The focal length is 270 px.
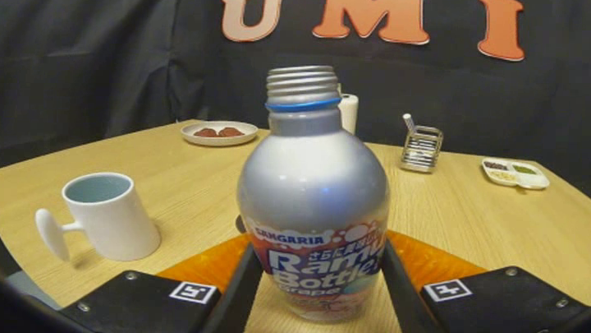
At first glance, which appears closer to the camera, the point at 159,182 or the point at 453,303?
the point at 453,303

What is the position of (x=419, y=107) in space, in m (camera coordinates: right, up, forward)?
(0.388, 0.207, 0.762)

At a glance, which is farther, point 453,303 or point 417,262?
point 417,262

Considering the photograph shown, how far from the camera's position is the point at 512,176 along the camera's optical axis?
457 millimetres

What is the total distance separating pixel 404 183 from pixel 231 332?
45.4cm

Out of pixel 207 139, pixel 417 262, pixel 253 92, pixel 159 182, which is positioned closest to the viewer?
pixel 417 262

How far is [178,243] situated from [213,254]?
0.186m

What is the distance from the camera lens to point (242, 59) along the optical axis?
36.45 inches

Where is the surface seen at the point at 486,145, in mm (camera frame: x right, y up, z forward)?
(621, 64, 718)

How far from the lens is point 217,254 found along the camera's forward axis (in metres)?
0.123

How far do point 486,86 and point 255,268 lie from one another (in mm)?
870

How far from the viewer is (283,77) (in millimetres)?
94

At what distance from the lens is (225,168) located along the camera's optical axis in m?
0.515

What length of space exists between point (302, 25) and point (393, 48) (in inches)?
12.66

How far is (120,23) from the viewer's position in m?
0.661

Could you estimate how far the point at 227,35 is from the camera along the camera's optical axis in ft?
2.983

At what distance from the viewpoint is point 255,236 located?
0.111 m

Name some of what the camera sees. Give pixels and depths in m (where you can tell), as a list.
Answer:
- white cup (109,215): 0.196 m
- white plate (218,132)
- little divided dish (515,173): 0.473 m
- wooden table (519,228): 0.290 m
- white cylinder (349,111)
- silver bottle (313,203): 0.093 m
